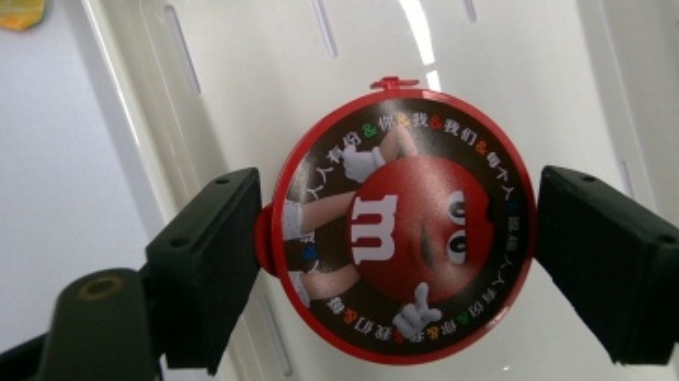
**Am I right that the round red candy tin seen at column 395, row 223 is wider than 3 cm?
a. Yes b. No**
a

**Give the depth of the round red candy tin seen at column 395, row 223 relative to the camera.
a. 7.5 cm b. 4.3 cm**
a

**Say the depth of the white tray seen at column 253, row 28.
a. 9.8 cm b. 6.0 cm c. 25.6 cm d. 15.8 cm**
d

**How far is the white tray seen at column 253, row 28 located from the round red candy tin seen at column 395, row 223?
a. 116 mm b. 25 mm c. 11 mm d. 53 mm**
a

